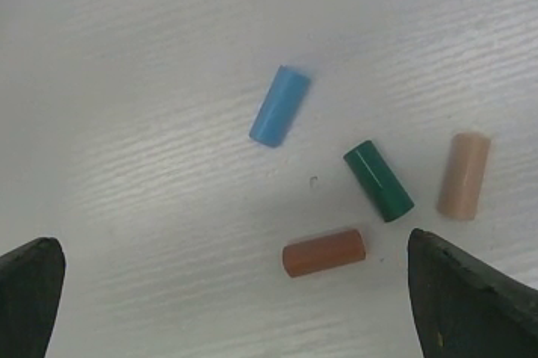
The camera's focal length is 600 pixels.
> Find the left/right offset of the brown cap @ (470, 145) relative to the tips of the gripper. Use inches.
3.2 inches right, more or less.
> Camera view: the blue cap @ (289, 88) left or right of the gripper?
Right, no doubt.
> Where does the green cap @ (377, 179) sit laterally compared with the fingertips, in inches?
2.0 inches right or so.
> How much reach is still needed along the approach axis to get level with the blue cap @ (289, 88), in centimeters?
Looks like 8.8 centimeters.
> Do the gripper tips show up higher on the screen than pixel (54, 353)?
Yes.
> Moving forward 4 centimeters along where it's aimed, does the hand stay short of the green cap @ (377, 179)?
Yes.
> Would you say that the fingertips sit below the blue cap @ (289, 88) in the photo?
Yes.
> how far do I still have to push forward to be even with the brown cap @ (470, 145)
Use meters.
Roughly 0.061 meters ahead of the tips.
